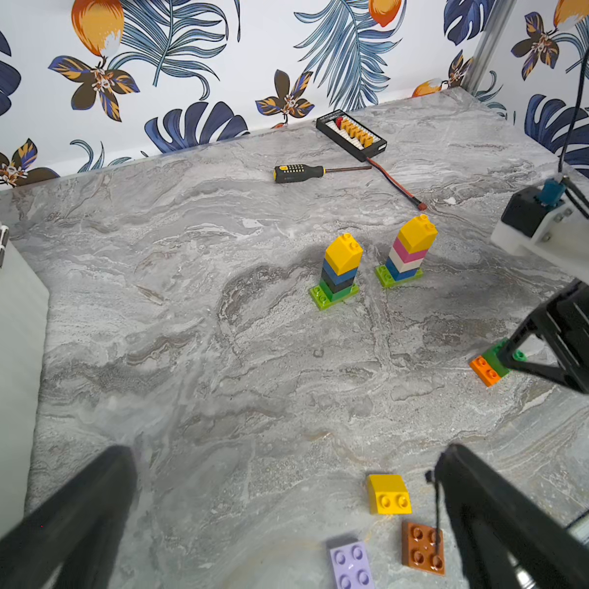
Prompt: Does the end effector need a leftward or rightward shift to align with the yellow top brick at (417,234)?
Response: I'd say right.

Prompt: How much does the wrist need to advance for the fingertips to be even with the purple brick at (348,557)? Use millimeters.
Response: Looks like 93 millimeters.

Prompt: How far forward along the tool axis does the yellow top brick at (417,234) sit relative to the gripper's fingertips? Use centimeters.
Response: Still 33.5 centimeters.

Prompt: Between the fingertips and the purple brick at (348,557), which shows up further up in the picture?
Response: In the picture, the fingertips appear further up.

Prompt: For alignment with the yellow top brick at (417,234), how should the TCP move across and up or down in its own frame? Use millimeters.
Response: Shift 166 millimeters right and 53 millimeters down.

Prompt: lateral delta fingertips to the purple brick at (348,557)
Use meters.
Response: Roughly 0.055 meters right.

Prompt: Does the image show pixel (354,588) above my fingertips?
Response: No.

